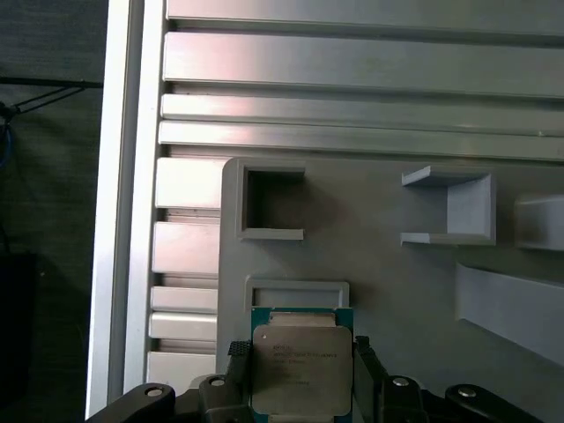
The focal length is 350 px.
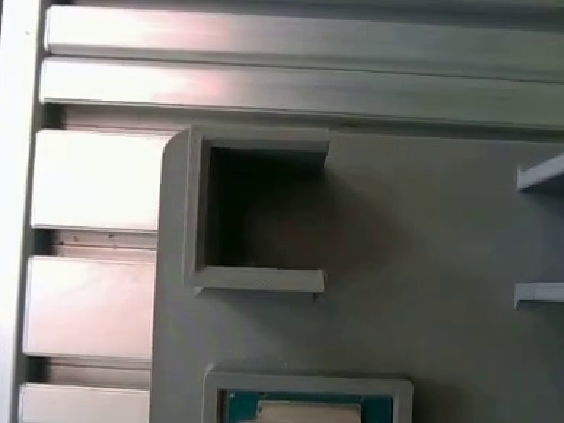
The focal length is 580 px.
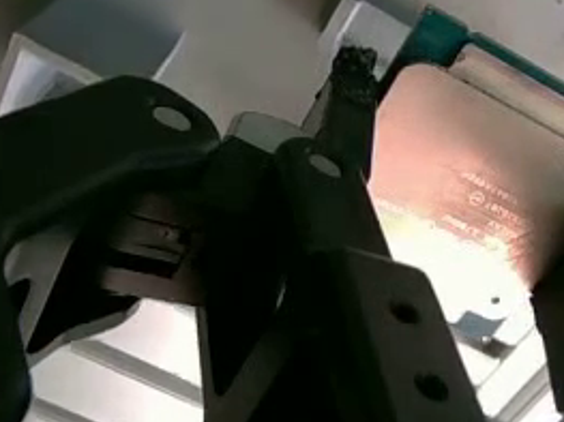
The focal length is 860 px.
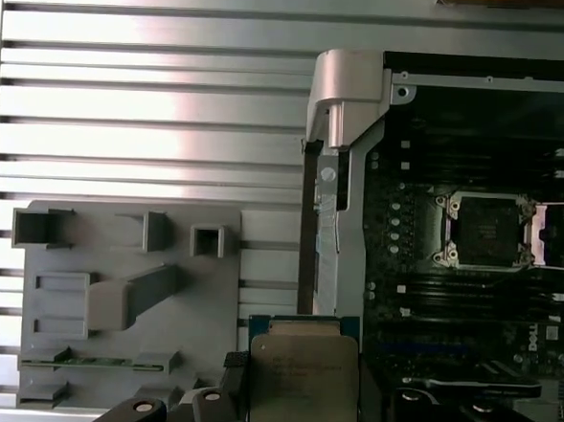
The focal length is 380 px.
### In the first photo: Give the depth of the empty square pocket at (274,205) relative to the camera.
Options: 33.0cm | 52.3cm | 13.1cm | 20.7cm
20.7cm

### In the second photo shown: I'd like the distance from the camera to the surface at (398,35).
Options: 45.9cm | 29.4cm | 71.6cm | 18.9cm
18.9cm

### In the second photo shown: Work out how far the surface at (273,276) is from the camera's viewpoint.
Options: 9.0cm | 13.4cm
13.4cm

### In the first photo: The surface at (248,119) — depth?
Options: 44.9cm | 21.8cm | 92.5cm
21.8cm

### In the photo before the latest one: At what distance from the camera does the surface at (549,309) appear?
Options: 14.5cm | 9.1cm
14.5cm

